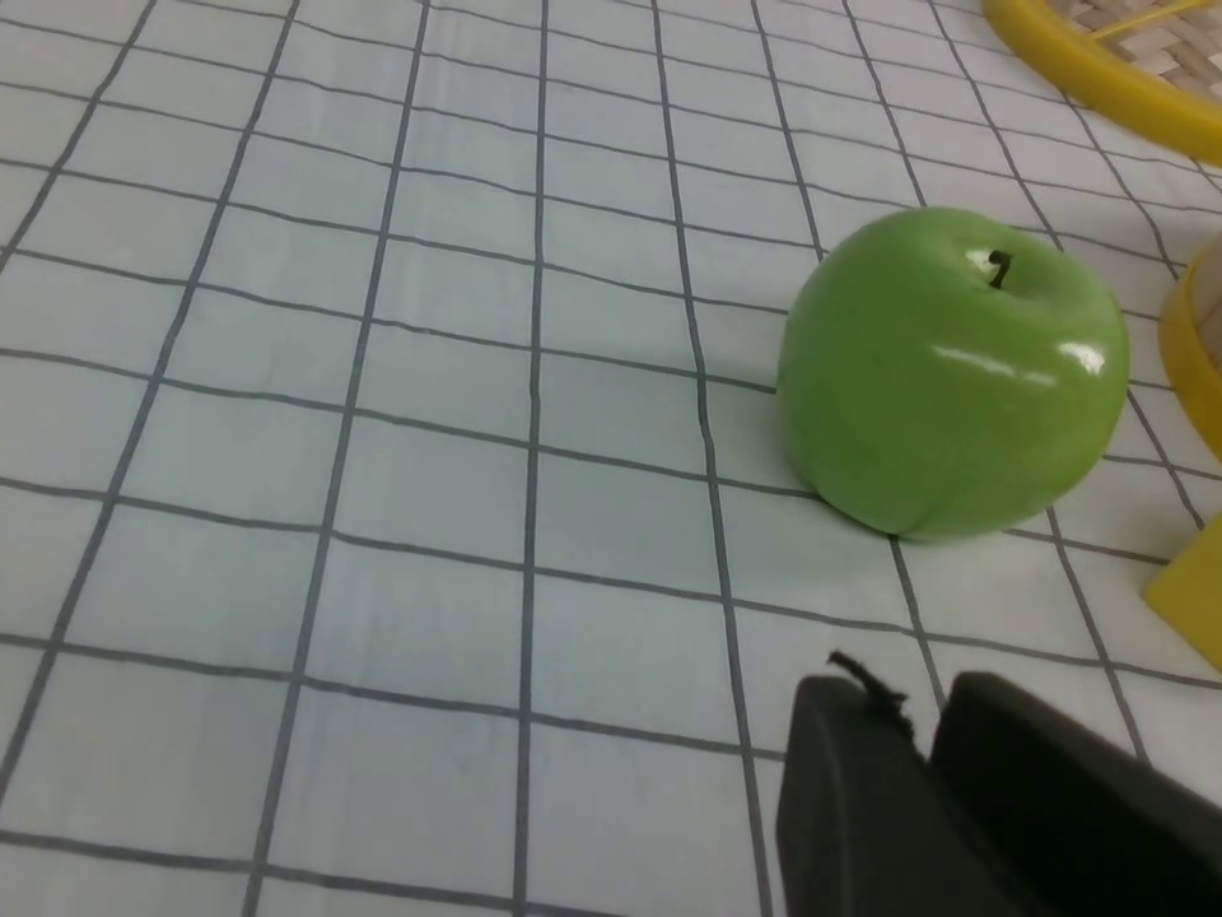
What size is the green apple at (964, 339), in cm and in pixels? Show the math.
Physical span ≈ 7.9 cm
Endpoints: (887, 532), (1009, 227)
Span in pixels = √((1009 − 887)² + (532 − 227)²) = 328 px
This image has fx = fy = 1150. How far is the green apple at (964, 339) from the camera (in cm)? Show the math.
Depth = focal length × physical span ÷ span in pixels = 1150 × 7.9 ÷ 328 = 27.7 cm
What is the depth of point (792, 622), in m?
0.273
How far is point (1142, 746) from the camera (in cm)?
26.7
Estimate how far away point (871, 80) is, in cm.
49.1
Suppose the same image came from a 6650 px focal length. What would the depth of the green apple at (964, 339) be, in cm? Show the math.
Depth = focal length × physical span ÷ span in pixels = 6650 × 7.9 ÷ 328 = 160.2 cm
